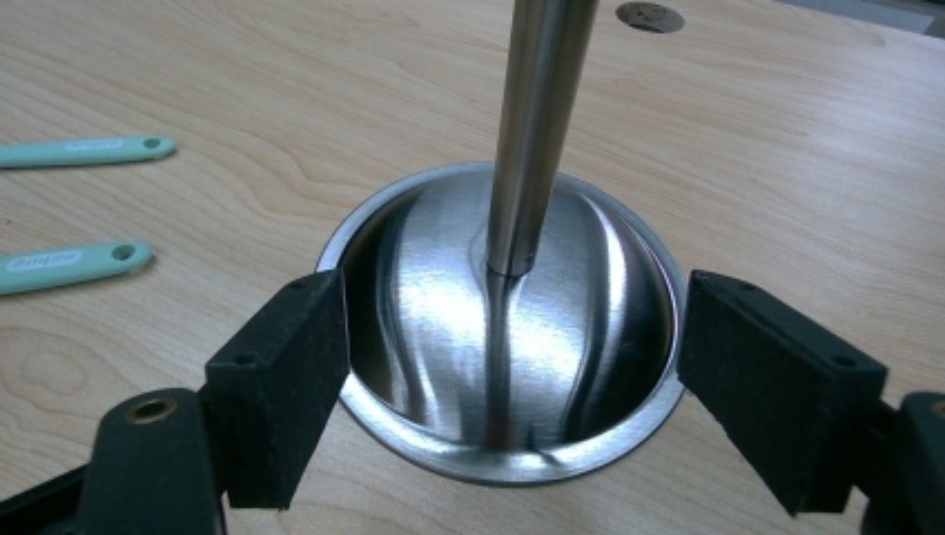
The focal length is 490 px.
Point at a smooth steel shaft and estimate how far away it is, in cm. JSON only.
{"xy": [556, 67], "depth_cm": 11.2}
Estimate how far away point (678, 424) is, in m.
0.159
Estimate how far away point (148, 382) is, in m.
0.159
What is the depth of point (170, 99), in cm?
25.9
